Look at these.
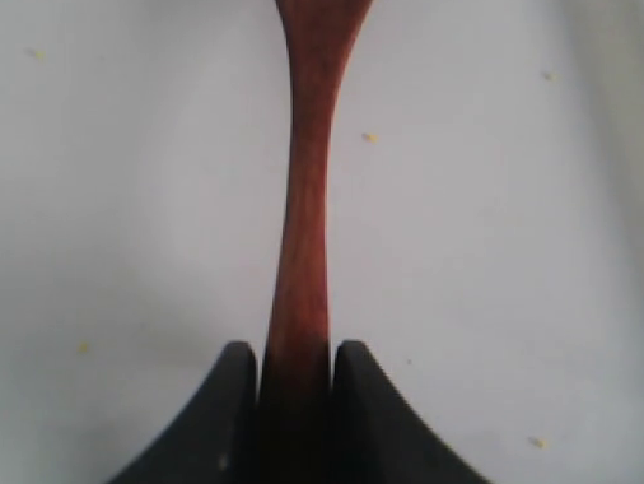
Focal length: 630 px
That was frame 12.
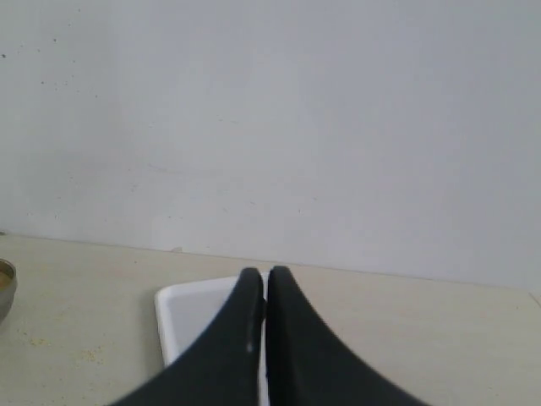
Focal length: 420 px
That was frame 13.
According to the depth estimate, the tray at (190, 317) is 56.9 centimetres from the camera.
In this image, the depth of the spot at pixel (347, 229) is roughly 68.7 centimetres.
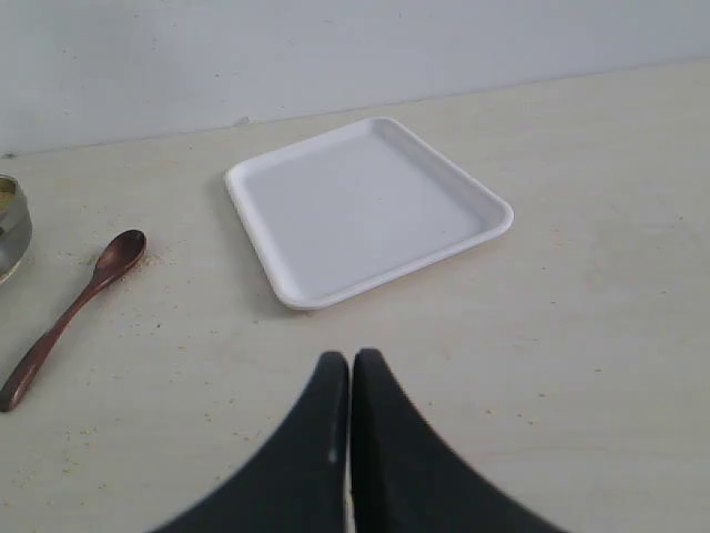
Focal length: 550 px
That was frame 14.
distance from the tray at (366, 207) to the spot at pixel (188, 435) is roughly 24.4 centimetres
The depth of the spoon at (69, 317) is 41.9 centimetres.
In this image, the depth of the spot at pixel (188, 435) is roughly 32.5 centimetres.
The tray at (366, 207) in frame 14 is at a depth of 48.7 centimetres.
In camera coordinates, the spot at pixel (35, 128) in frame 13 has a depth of 69.0 centimetres.
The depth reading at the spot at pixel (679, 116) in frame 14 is 52.1 centimetres.
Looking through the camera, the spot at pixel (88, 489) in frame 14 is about 30.8 centimetres away.
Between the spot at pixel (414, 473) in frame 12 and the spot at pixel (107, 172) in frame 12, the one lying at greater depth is the spot at pixel (107, 172) in frame 12.
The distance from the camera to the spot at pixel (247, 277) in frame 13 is 10.7 centimetres.
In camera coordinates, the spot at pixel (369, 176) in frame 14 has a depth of 53.1 centimetres.
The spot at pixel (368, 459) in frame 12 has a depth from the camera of 8.1 centimetres.
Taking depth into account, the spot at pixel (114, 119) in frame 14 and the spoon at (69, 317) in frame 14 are 35.9 centimetres apart.
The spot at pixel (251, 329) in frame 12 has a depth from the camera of 14.4 centimetres.
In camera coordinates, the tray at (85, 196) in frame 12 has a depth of 14.5 centimetres.
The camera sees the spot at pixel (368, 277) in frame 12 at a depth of 14.8 centimetres.
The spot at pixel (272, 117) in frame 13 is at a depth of 63.4 centimetres.
